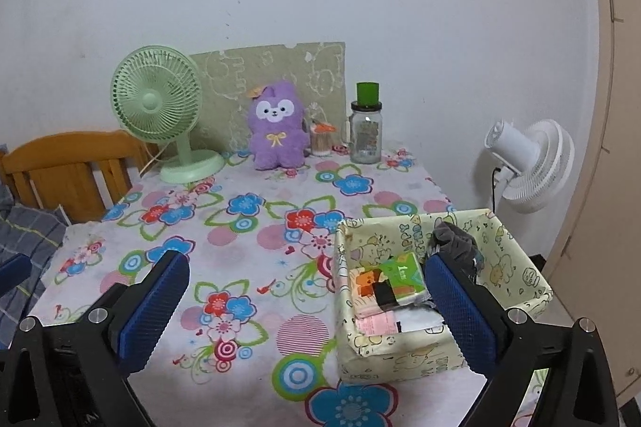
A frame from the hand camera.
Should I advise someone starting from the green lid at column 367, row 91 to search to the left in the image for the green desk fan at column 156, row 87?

yes

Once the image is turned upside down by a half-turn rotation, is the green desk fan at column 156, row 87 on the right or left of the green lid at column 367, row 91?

right

